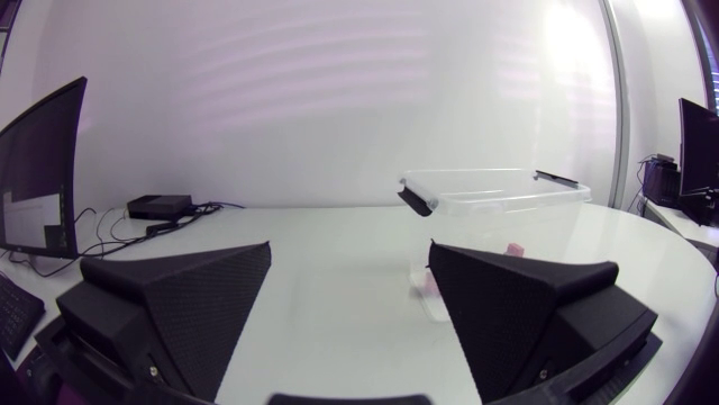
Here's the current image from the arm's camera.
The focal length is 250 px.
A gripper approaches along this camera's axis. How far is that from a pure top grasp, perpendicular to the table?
73°.
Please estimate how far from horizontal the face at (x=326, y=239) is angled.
0°.
